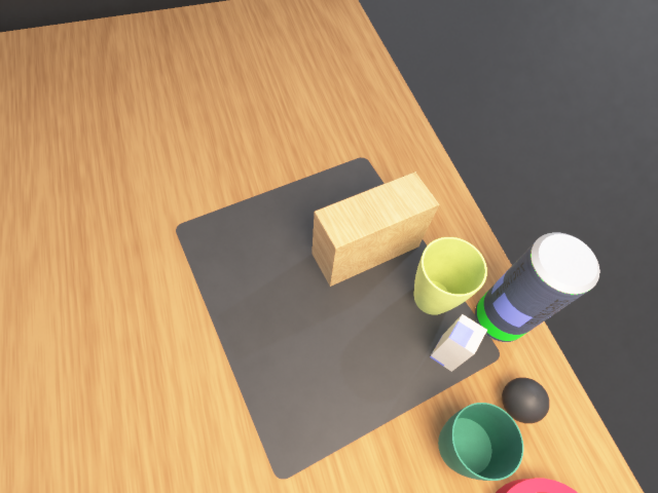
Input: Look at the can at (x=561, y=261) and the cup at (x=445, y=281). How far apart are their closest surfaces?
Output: 15 mm
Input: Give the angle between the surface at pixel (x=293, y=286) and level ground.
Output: 0°
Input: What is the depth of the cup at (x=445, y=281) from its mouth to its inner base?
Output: 73 mm
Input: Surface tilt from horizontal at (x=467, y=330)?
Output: 0°
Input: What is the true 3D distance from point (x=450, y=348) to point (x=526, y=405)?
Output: 79 mm
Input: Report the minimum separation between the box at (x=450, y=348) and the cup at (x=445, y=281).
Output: 13 mm
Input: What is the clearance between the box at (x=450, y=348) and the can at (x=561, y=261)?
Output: 28 mm
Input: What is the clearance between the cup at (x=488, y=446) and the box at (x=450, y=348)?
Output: 38 mm
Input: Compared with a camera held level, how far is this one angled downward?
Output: 61°
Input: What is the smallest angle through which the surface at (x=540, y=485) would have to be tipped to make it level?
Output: 0°
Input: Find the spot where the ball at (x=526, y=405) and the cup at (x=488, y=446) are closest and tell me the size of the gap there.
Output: 21 mm
